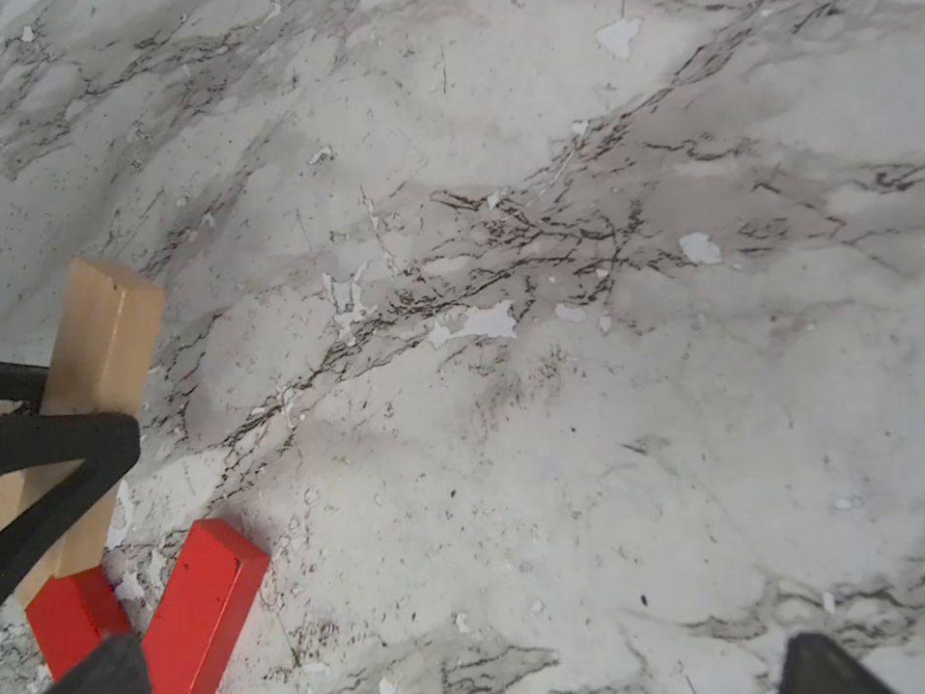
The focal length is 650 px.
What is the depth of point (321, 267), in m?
0.264
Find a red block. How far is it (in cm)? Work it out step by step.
Location: (213, 584)
Endpoints: (157, 607), (235, 640)
Apparent span = √((235 - 157)² + (640 - 607)²) = 85 px
Real span ≈ 3.2 cm
Distance from the camera = focal length × real span / apparent span = 650 × 3.2 / 85 = 24.5 cm
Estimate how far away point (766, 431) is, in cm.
19.1
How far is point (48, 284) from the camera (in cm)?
32.4
